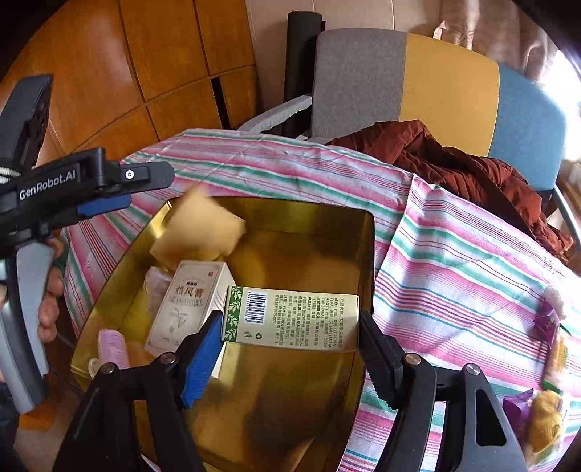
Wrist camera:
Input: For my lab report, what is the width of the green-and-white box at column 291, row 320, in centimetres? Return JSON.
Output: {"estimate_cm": 2.9}
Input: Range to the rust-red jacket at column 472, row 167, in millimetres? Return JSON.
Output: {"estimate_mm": 333}
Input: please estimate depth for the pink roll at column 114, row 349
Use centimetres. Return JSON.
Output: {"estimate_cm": 16.3}
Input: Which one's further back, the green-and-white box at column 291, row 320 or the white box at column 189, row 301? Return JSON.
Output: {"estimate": "white box"}
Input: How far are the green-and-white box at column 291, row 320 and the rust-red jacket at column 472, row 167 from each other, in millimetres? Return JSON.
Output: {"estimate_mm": 506}
